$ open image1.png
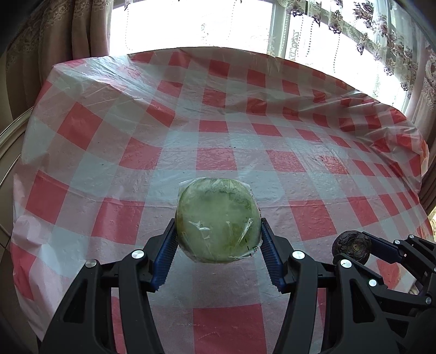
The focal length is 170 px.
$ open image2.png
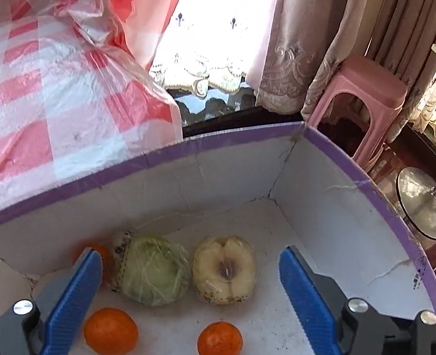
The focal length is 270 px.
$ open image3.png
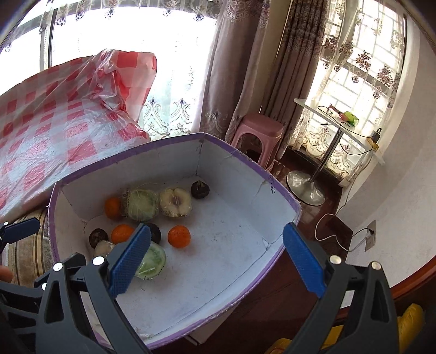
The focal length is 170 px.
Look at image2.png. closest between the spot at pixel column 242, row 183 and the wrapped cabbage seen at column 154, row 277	The wrapped cabbage seen at column 154, row 277
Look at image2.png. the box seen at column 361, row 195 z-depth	211mm
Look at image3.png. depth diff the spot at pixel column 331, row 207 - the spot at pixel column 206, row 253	1004mm
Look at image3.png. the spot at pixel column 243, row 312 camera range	631mm
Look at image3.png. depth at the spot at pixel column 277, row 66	1093mm
